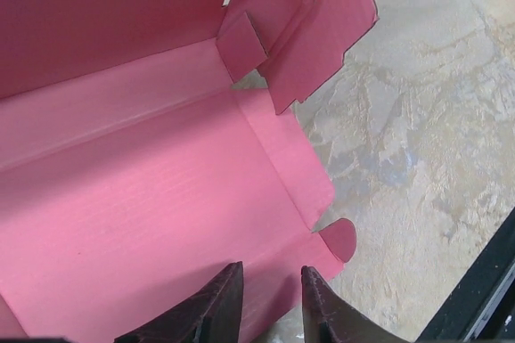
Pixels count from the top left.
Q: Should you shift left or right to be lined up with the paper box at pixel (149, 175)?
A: left
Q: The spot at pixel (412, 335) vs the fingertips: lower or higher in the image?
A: lower
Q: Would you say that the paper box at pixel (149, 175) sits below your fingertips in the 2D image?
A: no
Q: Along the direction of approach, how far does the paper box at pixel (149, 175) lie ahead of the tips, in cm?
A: 2.5
